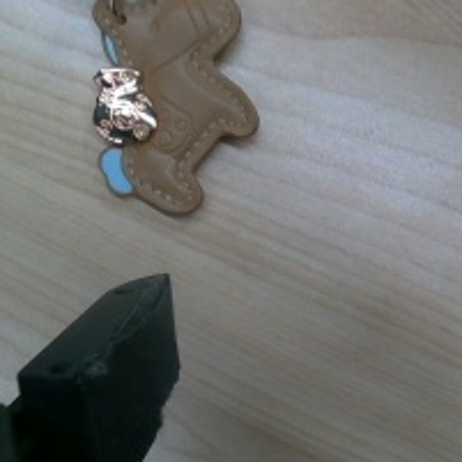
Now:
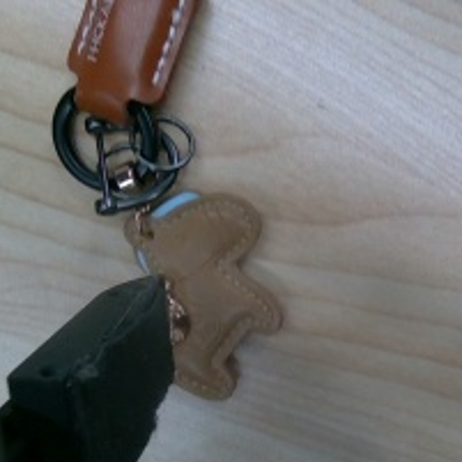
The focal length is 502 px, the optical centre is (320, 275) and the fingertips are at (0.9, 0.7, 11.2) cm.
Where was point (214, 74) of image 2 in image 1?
out of view
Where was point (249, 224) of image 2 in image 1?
[229, 16]
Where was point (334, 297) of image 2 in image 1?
[310, 114]
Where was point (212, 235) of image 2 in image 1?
[189, 24]
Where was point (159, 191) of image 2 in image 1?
out of view
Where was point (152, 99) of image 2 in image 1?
out of view
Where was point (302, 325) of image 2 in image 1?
[275, 141]
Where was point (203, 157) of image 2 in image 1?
out of view
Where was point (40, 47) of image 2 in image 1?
out of view
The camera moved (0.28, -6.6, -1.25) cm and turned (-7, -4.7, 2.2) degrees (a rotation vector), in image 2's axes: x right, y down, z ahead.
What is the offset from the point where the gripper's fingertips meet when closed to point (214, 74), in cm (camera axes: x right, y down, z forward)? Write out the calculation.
In image 1: out of view, so can't triangulate
Depth by eye: about 12.9 cm
Right of the camera = (x - centre x) * depth / focal length = (214 - 320) * 12.9 / 502 = -2.7 cm
Down from the camera = (y - centre y) * depth / focal length = (74 - 275) * 12.9 / 502 = -5.2 cm
From the fingertips = (right, down, depth) - fingertips = (-2.7, -5.2, 12.9) - (0.9, 0.7, 11.2) = (-3.6, -5.9, 1.7) cm
Is that point where the fingertips would close? no
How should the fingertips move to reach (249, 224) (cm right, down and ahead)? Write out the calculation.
In image 1: (229, 16)
Lens distortion: small
Corrected for the turn = (229, 16) rotated by (7, 4.7, -2.2) degrees = (254, -60)
Shift in y = -60 - 224 = -284 px
Pixels from centre = -60 - 275 = -335 px
Depth = (focal length * move down - pixels from centre * move ahead) / shift = (502 * (-6.6) - (-335) * (-1.25)) / (-284) = (-3313.2 - 418.75) / (-284) = -3731.95 / (-284) = 13.1 cm
Right of the camera = (x - centre x) * depth / focal length = (249 - 320) * 13.1 / 502 = -1.9 cm
Down from the camera = (y - centre y) * depth / focal length = (224 - 275) * 13.1 / 502 = -1.3 cm
From the fingertips = (right, down, depth) - fingertips = (-1.9, -1.3, 13.1) - (0.9, 0.7, 11.2) = (-2.8, -2.0, 1.9) cm
Is that point where the fingertips would close? no
